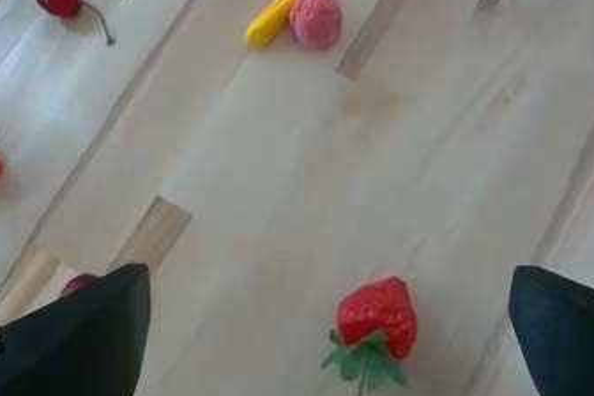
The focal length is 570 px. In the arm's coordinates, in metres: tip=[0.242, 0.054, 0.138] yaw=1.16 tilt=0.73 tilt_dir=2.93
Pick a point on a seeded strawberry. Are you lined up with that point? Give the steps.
Seeded strawberry: pixel (377, 320)
Going straight down, the gripper lands at: (361, 347)
Error right in the image ≈ 0.007 m
Error up in the image ≈ 0.009 m
Image right, in the arm's axes = (cos(yaw), sin(yaw)) = (cos(1.16), sin(1.16)) = (0.399, 0.917)
Image up, in the arm's axes = (-sin(yaw), cos(yaw)) = (-0.917, 0.399)
Move = error right × image right + error up × image up = 0.007 × (0.399, 0.917) + 0.009 × (-0.917, 0.399) = (-0.005, 0.010) m
New position = tip + move = (0.242, 0.054) + (-0.005, 0.010) = (0.237, 0.064) m
Length of the move = √((-0.005)² + 0.010²) = 0.011 m
Lined up (within 0.02 m)? 0.011 < 0.02, so yes
